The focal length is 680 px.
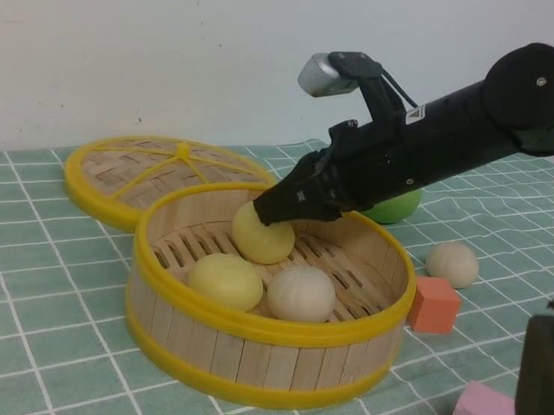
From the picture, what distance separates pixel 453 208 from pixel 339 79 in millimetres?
441

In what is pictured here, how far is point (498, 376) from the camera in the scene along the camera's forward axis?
0.539 metres

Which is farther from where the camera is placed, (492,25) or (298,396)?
(492,25)

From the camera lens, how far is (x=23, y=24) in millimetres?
698

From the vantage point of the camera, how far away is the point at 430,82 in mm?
996

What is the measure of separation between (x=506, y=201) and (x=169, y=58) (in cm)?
49.5

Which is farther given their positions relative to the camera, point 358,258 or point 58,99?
point 58,99

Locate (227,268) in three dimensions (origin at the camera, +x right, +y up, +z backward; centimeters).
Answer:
(-3.5, -4.4, -48.6)

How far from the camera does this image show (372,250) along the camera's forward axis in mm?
584

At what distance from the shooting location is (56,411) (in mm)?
417

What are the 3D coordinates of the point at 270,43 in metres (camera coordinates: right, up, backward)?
(-0.008, 0.204, -0.839)

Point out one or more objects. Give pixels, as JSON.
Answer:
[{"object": "green apple", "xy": [393, 206]}]

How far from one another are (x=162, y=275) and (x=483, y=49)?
0.737m

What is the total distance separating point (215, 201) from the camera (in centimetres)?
60.2

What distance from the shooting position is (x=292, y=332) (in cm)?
43.1

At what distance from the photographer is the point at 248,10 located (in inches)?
31.70

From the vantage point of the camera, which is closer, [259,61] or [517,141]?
[517,141]

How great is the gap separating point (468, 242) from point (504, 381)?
0.846ft
